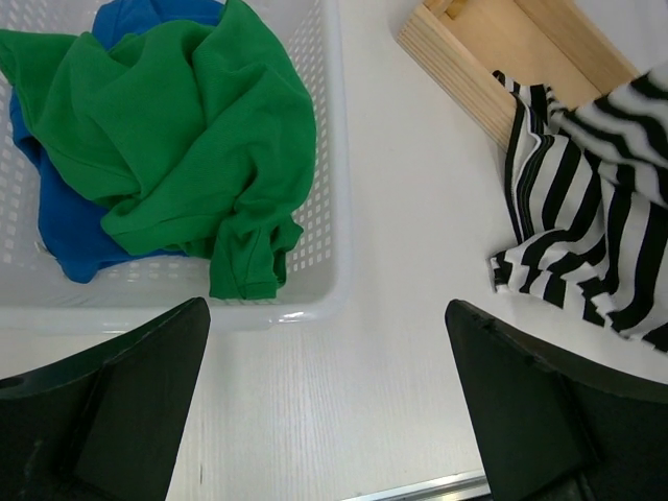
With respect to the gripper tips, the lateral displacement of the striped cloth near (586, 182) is 283 millimetres right.
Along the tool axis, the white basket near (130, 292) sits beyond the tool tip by 115 millimetres.
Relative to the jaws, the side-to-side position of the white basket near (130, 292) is 173 millimetres left.
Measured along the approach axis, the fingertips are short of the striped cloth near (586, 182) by 278 millimetres.
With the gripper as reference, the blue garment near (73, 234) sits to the left.
